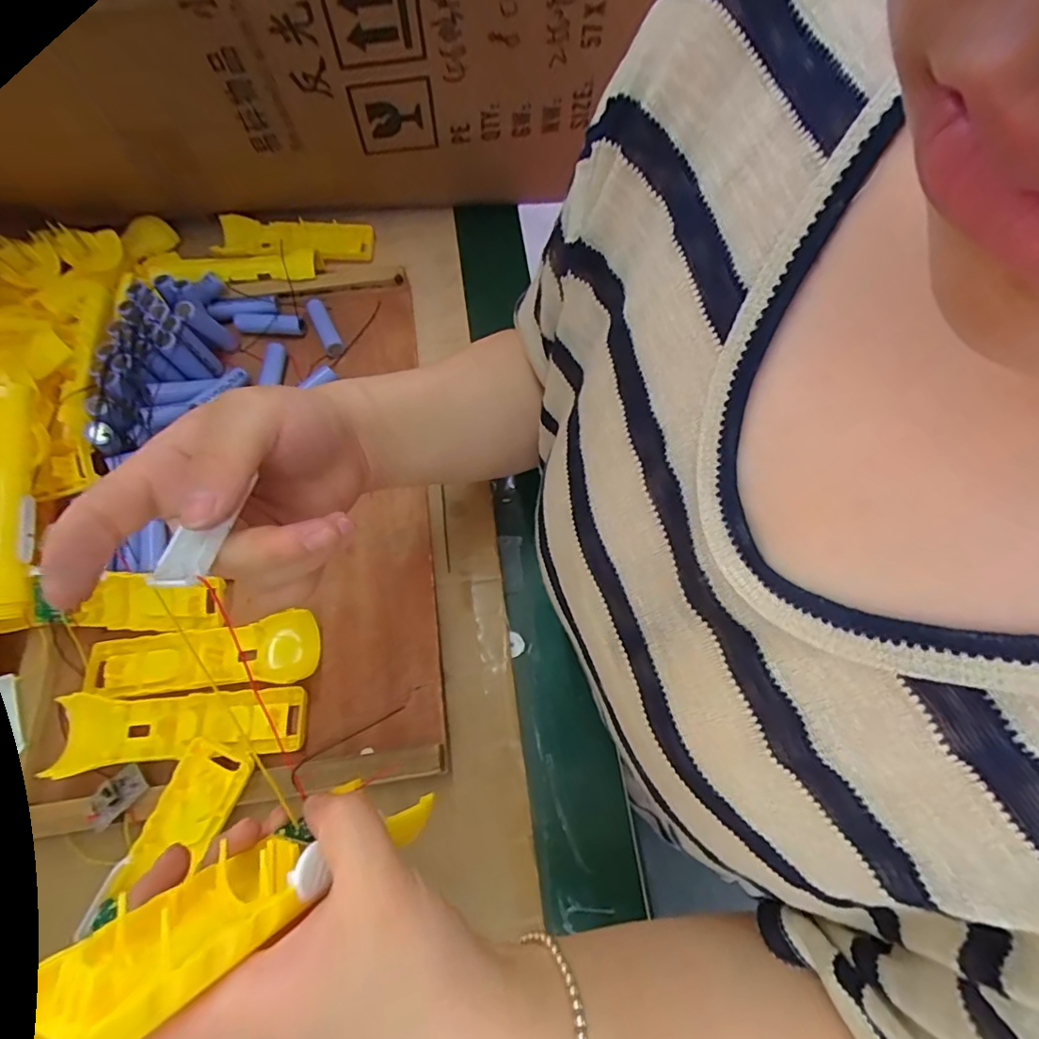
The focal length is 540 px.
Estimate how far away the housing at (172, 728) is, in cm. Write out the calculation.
Opposite edges: (64, 737), (306, 708)
Actual span ≈ 16.6 cm
Span in pixels = √((306 - 64)² + (737 - 708)²) = 244 px
Distance from the camera = focal length · actual span / span in pixels = 540 · 16.6 / 244 = 36.7 cm
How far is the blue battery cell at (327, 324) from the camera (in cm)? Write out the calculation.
Opposite edges: (310, 298), (339, 356)
Actual span ≈ 6.4 cm
Span in pixels = √((339 - 310)² + (356 - 298)²) = 65 px
Distance from the camera = focal length · actual span / span in pixels = 540 · 6.4 / 65 = 53.2 cm
